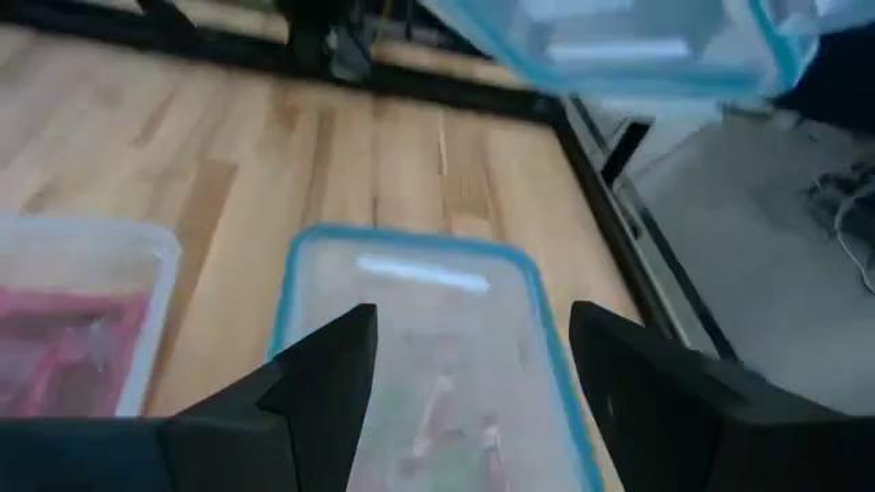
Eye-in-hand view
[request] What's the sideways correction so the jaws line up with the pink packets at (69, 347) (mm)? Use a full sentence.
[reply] Relative to the jaws, the side-to-side position of the pink packets at (69, 347) is 247 millimeters left.
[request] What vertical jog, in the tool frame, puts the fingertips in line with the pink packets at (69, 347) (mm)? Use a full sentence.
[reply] The up/down offset of the pink packets at (69, 347) from the tool axis, in the gripper frame, is 105 millimeters down.
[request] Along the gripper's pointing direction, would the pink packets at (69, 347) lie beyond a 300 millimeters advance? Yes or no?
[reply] no
